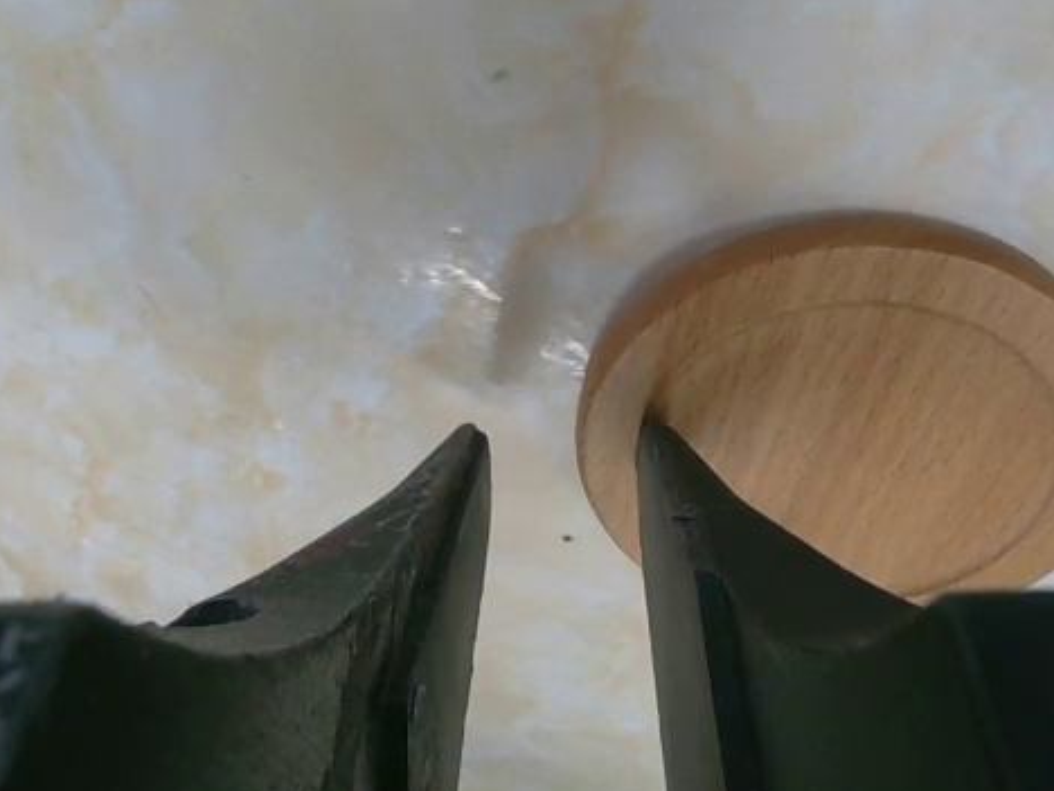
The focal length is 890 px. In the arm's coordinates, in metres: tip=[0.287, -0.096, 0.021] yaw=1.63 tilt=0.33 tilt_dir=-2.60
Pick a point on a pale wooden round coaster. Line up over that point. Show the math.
Pale wooden round coaster: at (890, 379)
Where the gripper would land: (570, 426)
Offset right in the image ≈ 0.050 m
Offset up in the image ≈ 0.018 m
Image right, in the arm's axes = (cos(yaw), sin(yaw)) = (cos(1.63), sin(1.63)) = (-0.059, 0.998)
Image up, in the arm's axes = (-sin(yaw), cos(yaw)) = (-0.998, -0.059)
Move = offset right × image right + offset up × image up = 0.050 × (-0.059, 0.998) + 0.018 × (-0.998, -0.059) = (-0.021, 0.049) m
New position = tip + move = (0.287, -0.096) + (-0.021, 0.049) = (0.266, -0.047) m
Length of the move = √((-0.021)² + 0.049²) = 0.053 m
Lined up before the move (within 0.02 m)? 0.053 ≥ 0.02, so no
